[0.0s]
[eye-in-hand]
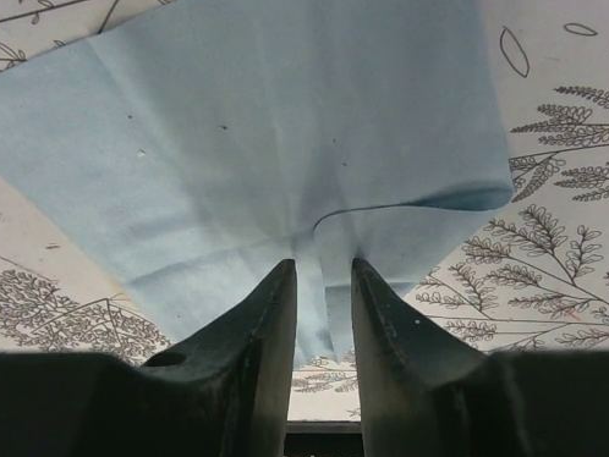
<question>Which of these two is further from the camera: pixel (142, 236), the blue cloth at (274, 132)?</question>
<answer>Pixel (142, 236).</answer>
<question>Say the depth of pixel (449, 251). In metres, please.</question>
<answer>0.146 meters.</answer>
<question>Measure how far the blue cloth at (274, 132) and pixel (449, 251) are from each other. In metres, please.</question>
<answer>0.065 meters.</answer>
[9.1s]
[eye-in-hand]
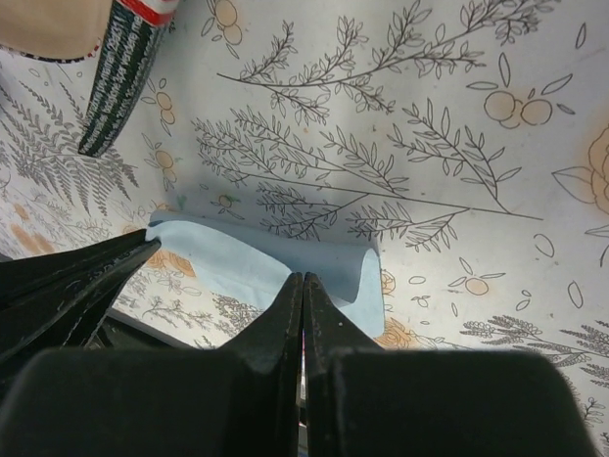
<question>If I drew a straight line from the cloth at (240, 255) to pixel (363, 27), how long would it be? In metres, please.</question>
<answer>0.125 meters.</answer>
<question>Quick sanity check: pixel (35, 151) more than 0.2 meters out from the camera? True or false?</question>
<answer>True.</answer>
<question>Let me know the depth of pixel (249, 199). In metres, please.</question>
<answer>0.200 meters.</answer>
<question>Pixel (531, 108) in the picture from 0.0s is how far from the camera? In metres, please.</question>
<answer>0.111 meters.</answer>
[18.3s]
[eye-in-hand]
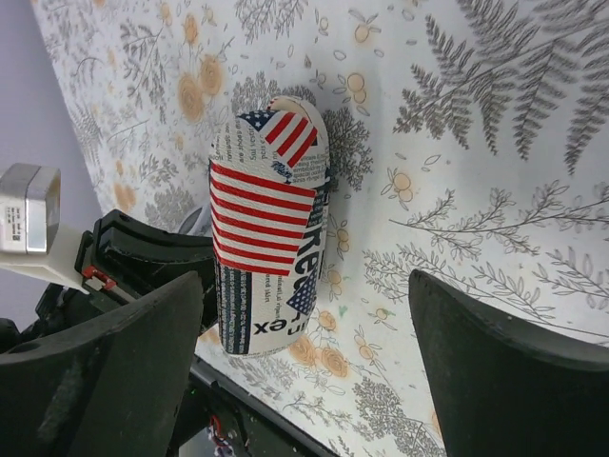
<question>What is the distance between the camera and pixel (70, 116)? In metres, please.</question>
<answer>0.577 meters.</answer>
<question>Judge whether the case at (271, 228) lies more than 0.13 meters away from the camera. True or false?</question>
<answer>True.</answer>
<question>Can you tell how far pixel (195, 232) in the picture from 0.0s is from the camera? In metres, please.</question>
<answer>0.153 meters.</answer>
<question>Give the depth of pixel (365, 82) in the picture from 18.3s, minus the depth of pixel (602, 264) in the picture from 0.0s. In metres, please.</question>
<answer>0.055 meters.</answer>
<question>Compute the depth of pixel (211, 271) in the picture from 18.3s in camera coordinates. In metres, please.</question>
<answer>0.270 meters.</answer>
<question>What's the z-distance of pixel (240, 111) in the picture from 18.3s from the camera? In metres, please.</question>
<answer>0.281 meters.</answer>
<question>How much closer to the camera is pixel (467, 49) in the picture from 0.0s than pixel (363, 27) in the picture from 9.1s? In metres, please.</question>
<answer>0.023 meters.</answer>
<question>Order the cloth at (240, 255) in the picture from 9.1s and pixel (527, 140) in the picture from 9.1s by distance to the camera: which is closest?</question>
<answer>Pixel (527, 140) in the picture from 9.1s.</answer>
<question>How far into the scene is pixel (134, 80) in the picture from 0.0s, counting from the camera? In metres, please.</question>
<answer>0.119 meters.</answer>
